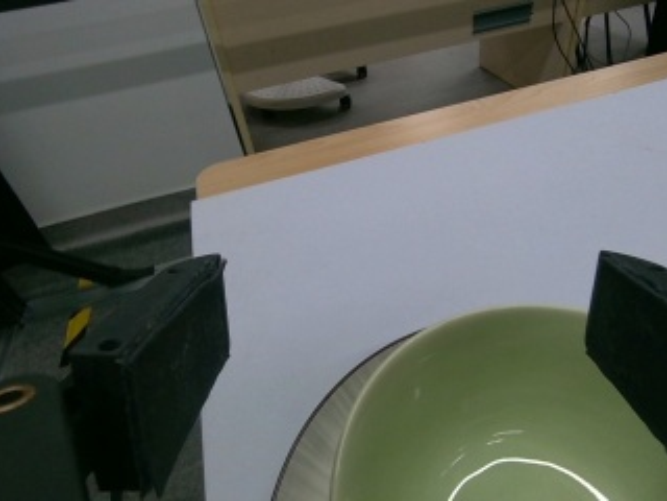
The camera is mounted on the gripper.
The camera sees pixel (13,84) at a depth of 43.7 in.
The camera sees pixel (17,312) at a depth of 42.7 in.
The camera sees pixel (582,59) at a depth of 60.2 in.
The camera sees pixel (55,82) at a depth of 44.4 in.
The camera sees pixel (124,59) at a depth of 44.6 in.
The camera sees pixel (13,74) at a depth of 43.1 in.
